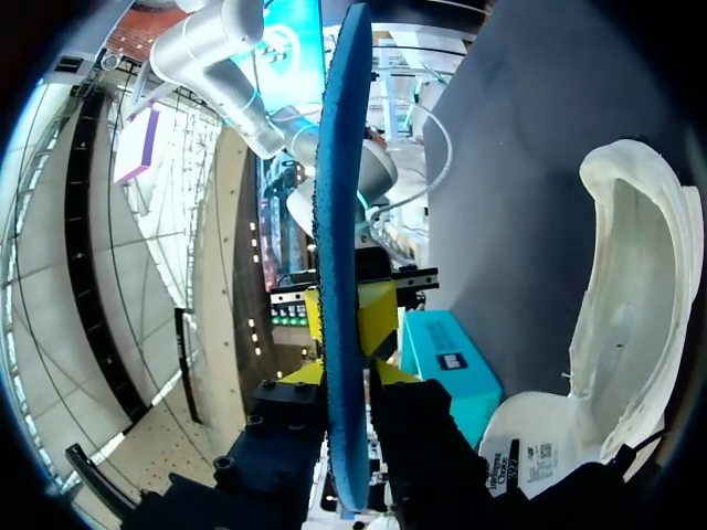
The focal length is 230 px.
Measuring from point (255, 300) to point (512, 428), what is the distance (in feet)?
22.736

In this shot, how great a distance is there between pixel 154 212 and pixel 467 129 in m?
5.984

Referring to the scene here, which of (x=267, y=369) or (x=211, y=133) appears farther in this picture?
(x=267, y=369)

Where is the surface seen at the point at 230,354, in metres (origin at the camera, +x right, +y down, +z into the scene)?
(-3.173, 2.217, 5.272)

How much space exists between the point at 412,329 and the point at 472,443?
0.316 m

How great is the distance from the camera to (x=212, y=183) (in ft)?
16.675

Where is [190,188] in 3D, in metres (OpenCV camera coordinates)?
(-4.059, -2.082, 4.624)

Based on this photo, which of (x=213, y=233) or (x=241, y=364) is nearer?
(x=213, y=233)

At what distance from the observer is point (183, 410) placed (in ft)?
13.161

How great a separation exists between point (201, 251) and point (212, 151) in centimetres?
263.4

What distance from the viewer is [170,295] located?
15.884 ft

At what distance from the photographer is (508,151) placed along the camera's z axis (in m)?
0.271

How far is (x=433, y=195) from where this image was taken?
2.513ft

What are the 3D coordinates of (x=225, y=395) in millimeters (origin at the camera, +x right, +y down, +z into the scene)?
(-3462, 3463, 5112)

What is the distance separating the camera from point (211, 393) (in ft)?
15.983

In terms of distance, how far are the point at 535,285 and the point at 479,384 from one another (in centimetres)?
19.6

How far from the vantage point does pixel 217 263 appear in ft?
17.468

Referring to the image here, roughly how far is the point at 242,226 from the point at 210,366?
3.982 metres

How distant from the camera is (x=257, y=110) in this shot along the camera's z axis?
396mm

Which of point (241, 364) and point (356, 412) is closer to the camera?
point (356, 412)

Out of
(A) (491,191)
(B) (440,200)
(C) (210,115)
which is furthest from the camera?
(C) (210,115)

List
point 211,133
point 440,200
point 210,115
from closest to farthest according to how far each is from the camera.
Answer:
point 440,200, point 210,115, point 211,133

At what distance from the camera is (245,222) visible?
234.79 inches
